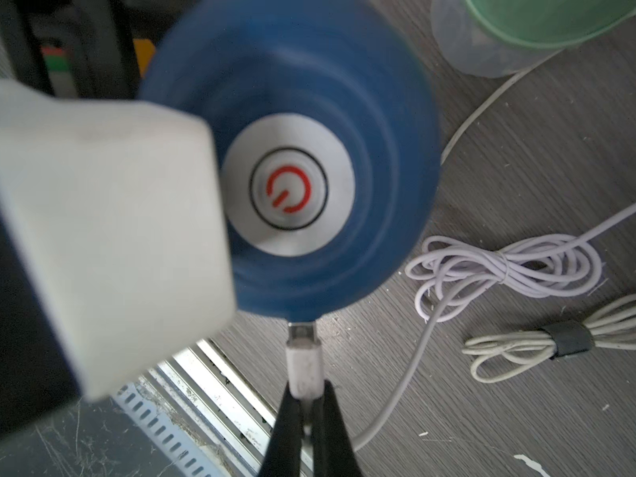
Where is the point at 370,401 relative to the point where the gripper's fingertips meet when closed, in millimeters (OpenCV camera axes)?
(46, 82, 139)

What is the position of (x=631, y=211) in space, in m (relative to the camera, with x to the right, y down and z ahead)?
(0.198, -0.016, 0.171)

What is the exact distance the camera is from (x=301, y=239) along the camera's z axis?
6.6 centimetres

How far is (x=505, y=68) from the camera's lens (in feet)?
0.502

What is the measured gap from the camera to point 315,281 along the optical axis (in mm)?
68

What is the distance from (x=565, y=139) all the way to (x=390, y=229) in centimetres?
19.0

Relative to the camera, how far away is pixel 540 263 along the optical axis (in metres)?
0.193

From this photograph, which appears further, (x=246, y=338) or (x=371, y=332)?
(x=246, y=338)

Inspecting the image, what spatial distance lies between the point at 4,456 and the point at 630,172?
2.189ft

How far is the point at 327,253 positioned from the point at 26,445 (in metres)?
0.483

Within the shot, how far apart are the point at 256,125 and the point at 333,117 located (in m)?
0.017

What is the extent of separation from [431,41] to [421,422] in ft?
0.898

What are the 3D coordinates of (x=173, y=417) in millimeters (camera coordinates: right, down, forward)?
(-150, 172, 272)

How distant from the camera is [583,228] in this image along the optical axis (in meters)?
0.184

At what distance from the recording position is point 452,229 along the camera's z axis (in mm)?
197

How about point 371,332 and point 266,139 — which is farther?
point 371,332

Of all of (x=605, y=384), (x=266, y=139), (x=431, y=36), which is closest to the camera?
(x=266, y=139)

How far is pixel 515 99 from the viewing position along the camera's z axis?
0.176m

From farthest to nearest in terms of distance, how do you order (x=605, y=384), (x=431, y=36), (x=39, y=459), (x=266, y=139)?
(x=39, y=459) > (x=605, y=384) > (x=431, y=36) > (x=266, y=139)

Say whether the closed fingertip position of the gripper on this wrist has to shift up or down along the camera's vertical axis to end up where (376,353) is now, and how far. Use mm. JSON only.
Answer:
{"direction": "down", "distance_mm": 39}

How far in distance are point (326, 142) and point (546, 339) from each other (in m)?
0.221

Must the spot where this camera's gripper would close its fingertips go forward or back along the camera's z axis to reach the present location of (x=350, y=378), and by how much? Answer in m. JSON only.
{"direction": "forward", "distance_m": 0.138}

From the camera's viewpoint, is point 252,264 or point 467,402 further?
point 467,402

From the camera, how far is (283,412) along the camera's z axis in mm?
78

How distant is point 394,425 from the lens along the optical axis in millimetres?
235

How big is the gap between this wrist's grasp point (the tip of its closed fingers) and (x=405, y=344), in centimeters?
14.7

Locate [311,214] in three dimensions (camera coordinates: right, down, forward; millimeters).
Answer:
(-2, -5, 65)
